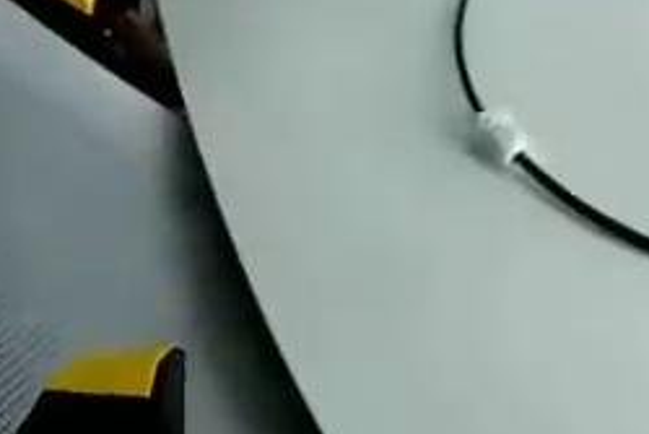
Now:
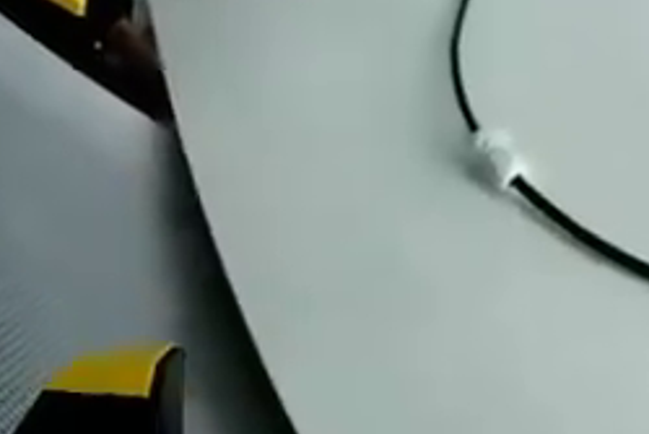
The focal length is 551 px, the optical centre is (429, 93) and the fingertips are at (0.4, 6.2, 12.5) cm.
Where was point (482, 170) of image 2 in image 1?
[485, 147]
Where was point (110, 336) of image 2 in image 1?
[118, 324]
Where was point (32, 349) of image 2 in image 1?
[44, 335]
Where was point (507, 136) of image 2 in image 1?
[509, 115]
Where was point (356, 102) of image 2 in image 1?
[363, 86]
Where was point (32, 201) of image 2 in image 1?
[44, 187]
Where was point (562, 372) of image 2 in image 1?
[565, 344]
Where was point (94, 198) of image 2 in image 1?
[103, 186]
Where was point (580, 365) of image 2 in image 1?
[583, 336]
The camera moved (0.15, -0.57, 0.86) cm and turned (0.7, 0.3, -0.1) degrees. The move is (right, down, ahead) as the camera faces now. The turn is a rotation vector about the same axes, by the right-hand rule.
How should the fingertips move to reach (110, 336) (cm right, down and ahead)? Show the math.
Same point in image 1: (118, 324)
Lens distortion: too large to triangulate
Estimated depth ≈ 21.7 cm
Right of the camera ≈ -15.6 cm
Down from the camera ≈ 11.9 cm
From the fingertips = (right, down, depth) − fingertips = (-15.6, 11.9, 21.7) − (0.4, 6.2, 12.5) = (-16.0, 5.7, 9.2) cm
If I closed now, would that point be between the fingertips? no
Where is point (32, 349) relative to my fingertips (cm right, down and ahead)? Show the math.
Same point in image 1: (44, 335)
Lens distortion: too large to triangulate
Estimated depth ≈ 17.4 cm
Right of the camera ≈ -17.4 cm
Down from the camera ≈ 11.2 cm
From the fingertips = (right, down, depth) − fingertips = (-17.4, 11.2, 17.4) − (0.4, 6.2, 12.5) = (-17.8, 5.0, 4.9) cm
If I closed now, would that point be between the fingertips? no
